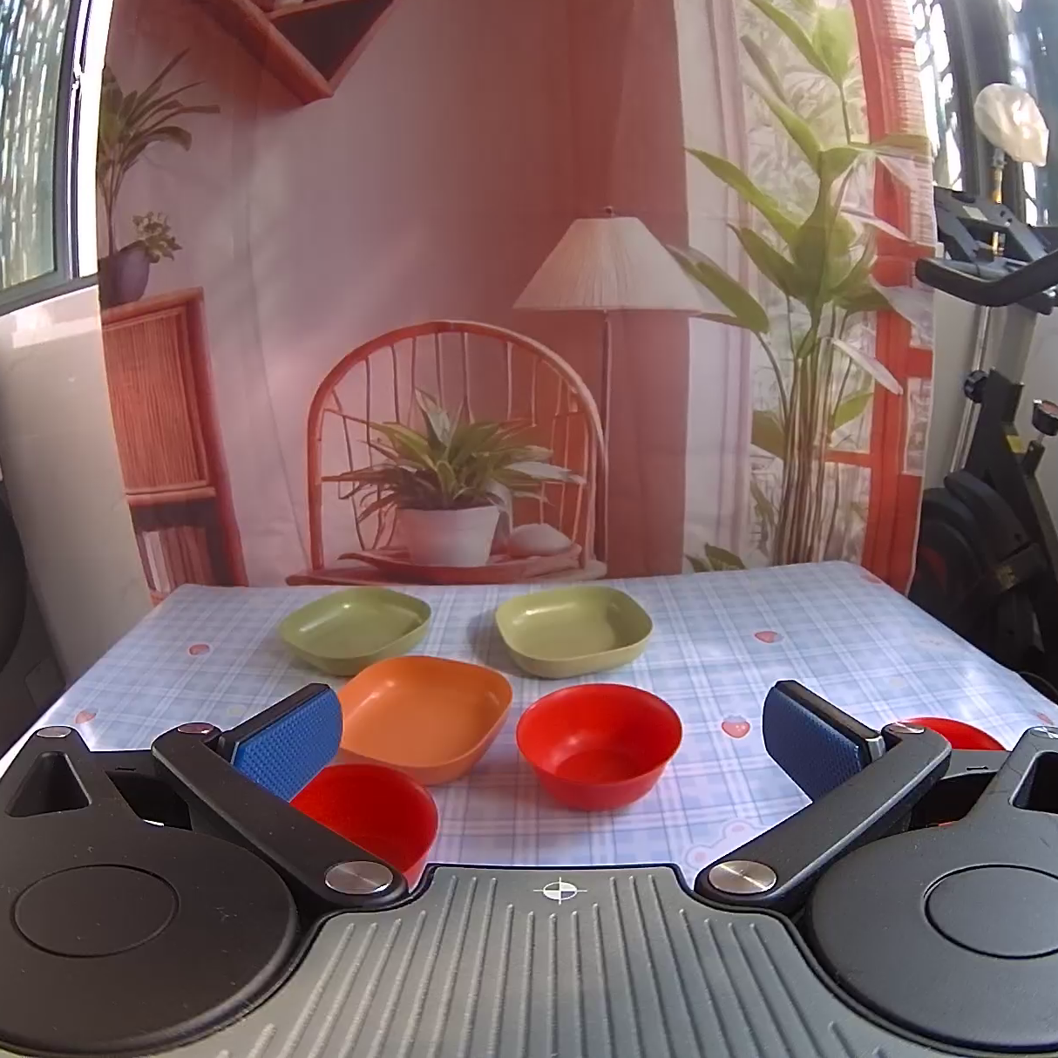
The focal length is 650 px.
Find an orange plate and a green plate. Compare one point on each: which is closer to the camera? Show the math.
Orange plate: at (424, 717), depth ~ 54.1 cm
Green plate: at (570, 631), depth ~ 68.1 cm
Depths: 54.1 < 68.1
Closer: orange plate
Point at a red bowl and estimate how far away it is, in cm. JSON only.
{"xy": [599, 745], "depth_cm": 49.5}
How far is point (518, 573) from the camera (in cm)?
93.4
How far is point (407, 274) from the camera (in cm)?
78.0
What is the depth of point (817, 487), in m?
0.897
